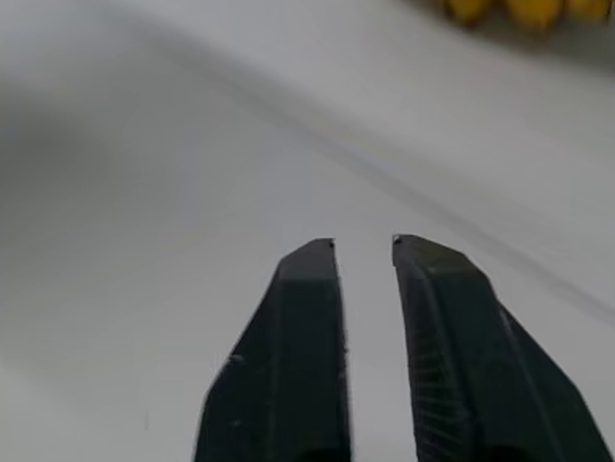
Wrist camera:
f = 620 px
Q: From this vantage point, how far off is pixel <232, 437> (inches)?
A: 2.4 in.
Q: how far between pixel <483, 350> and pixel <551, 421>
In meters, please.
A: 0.009 m.
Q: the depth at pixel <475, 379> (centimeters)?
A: 6.4 cm.
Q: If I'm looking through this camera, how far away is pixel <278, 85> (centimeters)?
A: 29.4 cm.
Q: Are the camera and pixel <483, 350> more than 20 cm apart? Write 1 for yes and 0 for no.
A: 0
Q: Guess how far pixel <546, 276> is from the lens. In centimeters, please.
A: 24.0 cm.
